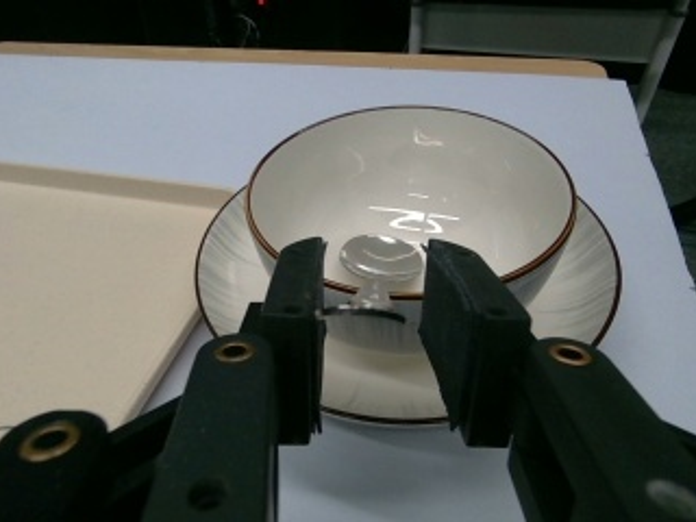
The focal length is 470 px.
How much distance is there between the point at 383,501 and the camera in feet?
0.567

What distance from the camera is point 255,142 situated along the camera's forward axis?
14.20 inches

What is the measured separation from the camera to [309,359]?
0.077 metres

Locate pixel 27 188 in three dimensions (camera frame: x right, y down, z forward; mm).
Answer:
(-217, -49, 311)

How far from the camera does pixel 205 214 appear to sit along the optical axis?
292 millimetres

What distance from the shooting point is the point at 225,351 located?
7.0 centimetres

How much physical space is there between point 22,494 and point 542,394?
0.204 ft

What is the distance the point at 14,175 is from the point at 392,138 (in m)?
0.256

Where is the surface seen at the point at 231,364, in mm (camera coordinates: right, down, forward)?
(-16, 15, 66)

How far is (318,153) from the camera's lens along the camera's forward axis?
265 mm

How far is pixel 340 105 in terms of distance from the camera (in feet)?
1.334

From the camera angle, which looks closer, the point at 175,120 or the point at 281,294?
the point at 281,294

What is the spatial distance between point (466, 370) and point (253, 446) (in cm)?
4.0

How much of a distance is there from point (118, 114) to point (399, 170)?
0.259 m

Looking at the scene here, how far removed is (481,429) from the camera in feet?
0.261

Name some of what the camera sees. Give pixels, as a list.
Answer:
- white plate (227, 266)
- white bowl (440, 179)
- metal spoon (379, 255)

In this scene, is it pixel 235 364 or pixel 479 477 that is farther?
pixel 479 477

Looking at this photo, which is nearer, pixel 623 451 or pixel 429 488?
pixel 623 451
